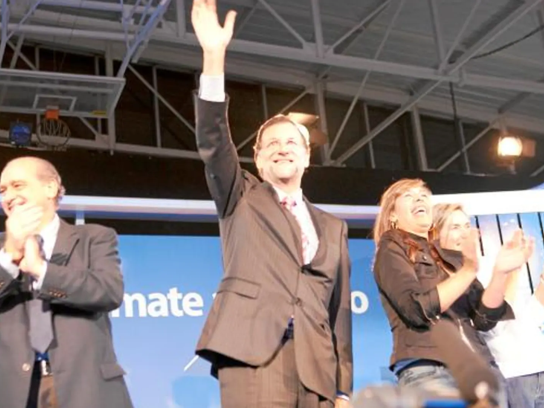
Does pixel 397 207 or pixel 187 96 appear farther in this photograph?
pixel 187 96

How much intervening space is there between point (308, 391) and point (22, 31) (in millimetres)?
6575

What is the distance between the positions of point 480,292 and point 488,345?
11.5 inches

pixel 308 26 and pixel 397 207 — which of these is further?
pixel 308 26

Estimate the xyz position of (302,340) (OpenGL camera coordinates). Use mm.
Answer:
(73, -321, -2078)

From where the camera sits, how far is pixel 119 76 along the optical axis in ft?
26.6

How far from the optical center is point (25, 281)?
2.03 meters

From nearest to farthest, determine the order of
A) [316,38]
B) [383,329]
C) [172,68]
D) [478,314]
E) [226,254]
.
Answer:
[226,254] < [478,314] < [383,329] < [316,38] < [172,68]

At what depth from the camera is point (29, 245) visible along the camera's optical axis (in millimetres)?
1935

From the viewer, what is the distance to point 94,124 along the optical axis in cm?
1005

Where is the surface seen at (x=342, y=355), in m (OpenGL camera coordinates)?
(0.18, -0.39, -2.27)

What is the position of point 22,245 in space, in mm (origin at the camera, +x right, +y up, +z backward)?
(-554, -92, -1940)

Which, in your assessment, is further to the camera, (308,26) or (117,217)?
(308,26)

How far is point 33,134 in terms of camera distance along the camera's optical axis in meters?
9.52

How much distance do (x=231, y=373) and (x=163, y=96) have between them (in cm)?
881

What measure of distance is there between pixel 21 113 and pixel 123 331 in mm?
7174

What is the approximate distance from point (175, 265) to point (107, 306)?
909 mm

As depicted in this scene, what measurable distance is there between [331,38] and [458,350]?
968cm

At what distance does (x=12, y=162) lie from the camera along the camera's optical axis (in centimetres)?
219

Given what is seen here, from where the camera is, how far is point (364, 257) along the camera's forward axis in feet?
10.6

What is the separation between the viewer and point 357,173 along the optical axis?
26.3ft

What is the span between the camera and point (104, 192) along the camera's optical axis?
699cm

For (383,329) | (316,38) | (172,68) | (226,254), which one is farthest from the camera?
(172,68)
